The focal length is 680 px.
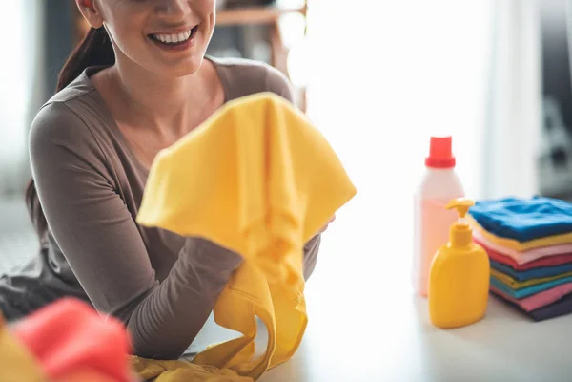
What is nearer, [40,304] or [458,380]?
[458,380]

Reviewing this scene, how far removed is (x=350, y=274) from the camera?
1114 millimetres

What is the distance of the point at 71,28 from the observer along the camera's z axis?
101 inches

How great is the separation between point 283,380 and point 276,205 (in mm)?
316

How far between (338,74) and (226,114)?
1740 mm

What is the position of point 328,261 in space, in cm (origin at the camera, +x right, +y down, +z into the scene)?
(7, 12, 117)

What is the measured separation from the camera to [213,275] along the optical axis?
2.67 feet

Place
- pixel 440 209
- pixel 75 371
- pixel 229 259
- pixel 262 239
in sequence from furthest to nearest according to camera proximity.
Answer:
pixel 440 209
pixel 229 259
pixel 262 239
pixel 75 371

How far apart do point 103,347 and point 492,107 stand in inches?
80.7

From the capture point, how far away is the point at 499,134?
229 centimetres

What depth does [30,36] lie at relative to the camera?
259 centimetres

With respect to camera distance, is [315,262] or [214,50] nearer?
[315,262]

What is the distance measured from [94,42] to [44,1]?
1.61 metres

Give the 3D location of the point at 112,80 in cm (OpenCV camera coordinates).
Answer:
(-28, -18, 110)

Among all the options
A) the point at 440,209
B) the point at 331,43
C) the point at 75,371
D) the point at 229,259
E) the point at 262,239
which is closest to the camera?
the point at 75,371

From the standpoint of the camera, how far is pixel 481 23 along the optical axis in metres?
2.24

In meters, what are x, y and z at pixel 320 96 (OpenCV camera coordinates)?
(0.12, -0.33, 2.37)

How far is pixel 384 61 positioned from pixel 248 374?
1.64 m

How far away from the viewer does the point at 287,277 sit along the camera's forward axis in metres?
0.60

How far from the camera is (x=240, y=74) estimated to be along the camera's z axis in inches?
46.5

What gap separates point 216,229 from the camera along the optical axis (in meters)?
0.61

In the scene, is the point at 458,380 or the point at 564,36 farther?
the point at 564,36

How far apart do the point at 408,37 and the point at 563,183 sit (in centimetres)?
95
